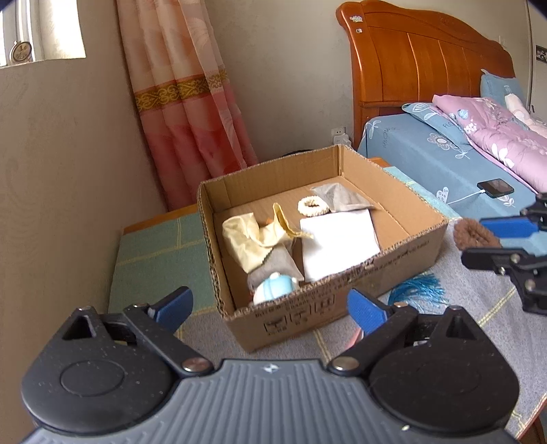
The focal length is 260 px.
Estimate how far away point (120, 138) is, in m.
0.52
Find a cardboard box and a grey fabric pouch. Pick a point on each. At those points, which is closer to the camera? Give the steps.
Cardboard box: at (409, 229), depth ~ 30.5 cm
Grey fabric pouch: at (338, 198), depth ~ 34.1 cm
Compare the depths: 30.5 < 34.1
Closer: cardboard box
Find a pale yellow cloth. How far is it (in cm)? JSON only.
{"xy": [249, 242], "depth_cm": 30.5}
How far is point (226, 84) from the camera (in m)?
0.80
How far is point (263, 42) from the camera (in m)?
0.93
